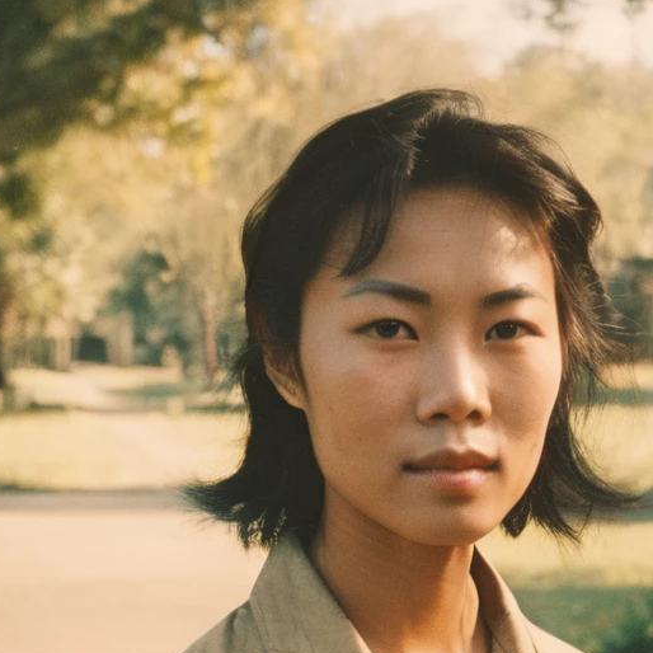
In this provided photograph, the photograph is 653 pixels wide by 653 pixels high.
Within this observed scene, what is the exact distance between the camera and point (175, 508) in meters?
3.64

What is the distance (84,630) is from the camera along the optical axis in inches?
136

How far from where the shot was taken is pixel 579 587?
14.2 ft

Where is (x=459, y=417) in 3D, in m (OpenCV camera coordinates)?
(0.13, 0.09, 1.29)

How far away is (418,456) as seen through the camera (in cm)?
128

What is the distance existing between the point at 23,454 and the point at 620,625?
5.77ft

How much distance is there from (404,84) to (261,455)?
6.33 ft

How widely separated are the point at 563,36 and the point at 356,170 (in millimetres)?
2169

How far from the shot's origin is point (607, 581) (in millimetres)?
4336

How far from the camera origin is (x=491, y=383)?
4.34 feet

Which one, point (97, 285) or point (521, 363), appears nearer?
point (521, 363)

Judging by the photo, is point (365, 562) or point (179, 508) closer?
point (365, 562)

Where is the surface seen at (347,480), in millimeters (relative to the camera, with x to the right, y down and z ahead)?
(21, 155, 1324)

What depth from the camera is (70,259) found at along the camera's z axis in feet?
11.4

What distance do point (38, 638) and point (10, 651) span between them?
8 centimetres

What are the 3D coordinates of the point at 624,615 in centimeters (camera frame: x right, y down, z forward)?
(87, 84, 381)

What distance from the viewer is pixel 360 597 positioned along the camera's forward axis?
4.68 ft

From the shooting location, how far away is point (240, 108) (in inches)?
131

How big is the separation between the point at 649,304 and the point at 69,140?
5.29 ft

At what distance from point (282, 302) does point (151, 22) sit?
2.06m

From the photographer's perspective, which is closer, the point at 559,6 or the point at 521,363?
the point at 521,363
